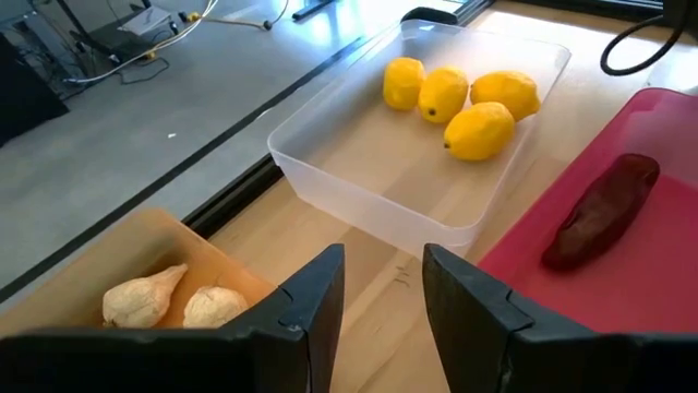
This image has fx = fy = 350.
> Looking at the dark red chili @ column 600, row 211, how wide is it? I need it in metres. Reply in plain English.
I'd say 0.040 m.
